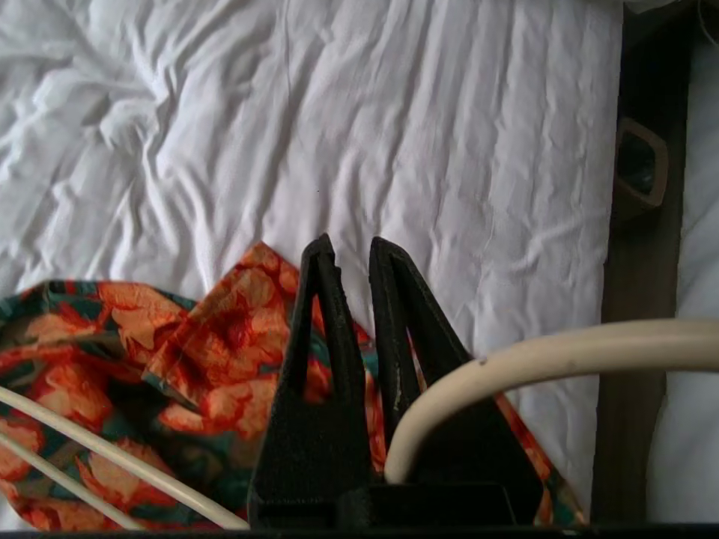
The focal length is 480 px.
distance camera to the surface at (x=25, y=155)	41.2 cm
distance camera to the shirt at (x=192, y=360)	38.6 cm
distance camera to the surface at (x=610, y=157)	74.0 cm
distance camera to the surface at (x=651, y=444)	102.7 cm
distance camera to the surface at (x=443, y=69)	64.3 cm
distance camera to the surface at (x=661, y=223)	124.0 cm
